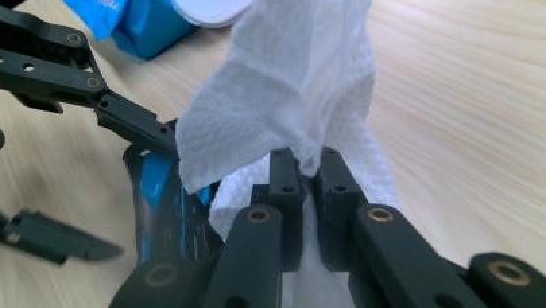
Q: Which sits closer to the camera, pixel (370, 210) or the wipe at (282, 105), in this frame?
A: pixel (370, 210)
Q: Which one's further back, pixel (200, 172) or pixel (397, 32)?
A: pixel (397, 32)
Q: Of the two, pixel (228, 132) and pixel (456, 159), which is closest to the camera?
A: pixel (228, 132)
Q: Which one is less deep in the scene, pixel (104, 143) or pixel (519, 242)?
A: pixel (519, 242)
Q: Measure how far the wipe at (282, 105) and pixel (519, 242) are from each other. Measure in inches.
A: 4.4 inches
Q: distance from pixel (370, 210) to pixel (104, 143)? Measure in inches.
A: 8.1 inches
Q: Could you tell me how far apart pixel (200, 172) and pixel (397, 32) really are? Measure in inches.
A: 6.4 inches
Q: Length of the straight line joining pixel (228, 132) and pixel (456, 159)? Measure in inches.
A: 4.4 inches
